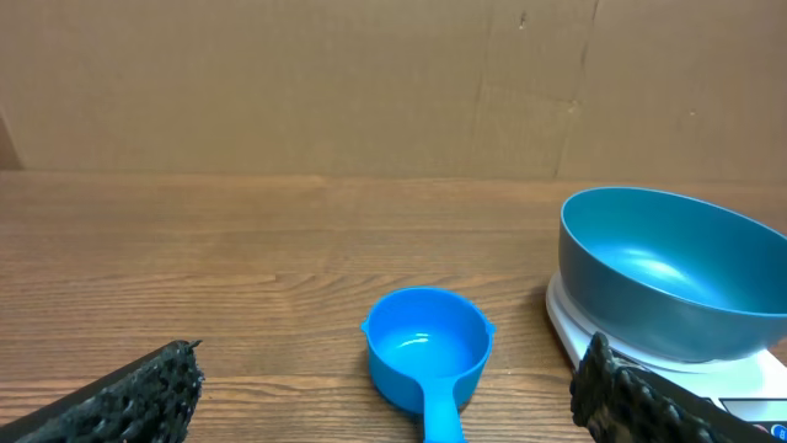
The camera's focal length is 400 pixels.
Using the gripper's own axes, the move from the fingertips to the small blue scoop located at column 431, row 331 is 2.9 cm right, 14.7 cm down and 17.8 cm forward.
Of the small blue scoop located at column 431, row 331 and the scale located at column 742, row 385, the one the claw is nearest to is the small blue scoop.
